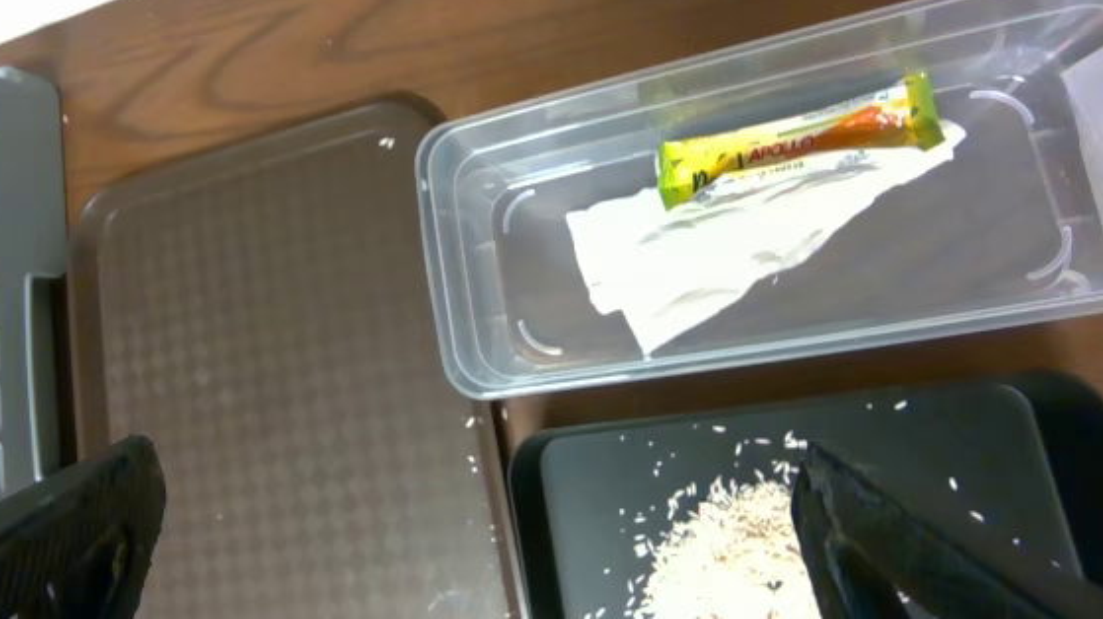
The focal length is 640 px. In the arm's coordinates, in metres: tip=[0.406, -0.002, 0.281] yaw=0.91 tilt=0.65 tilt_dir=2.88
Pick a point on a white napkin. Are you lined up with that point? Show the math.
White napkin: at (675, 263)
Spot straight below the gripper: (611, 400)
Gap right in the image ≈ 0.038 m
Gap up in the image ≈ 0.075 m
Image right, in the arm's axes = (cos(yaw), sin(yaw)) = (cos(0.91), sin(0.91)) = (0.614, 0.790)
Image up, in the arm's axes = (-sin(yaw), cos(yaw)) = (-0.790, 0.614)
Move = gap right * image right + gap up * image up = 0.038 * (0.614, 0.790) + 0.075 * (-0.790, 0.614) = (-0.036, 0.076) m
Goal = tip + move = (0.406, -0.002) + (-0.036, 0.076) = (0.370, 0.074) m
Length of the move = sqrt((-0.036)^2 + 0.076^2) = 0.084 m
Lined up (within 0.02 m)? 0.084 >= 0.02, so no
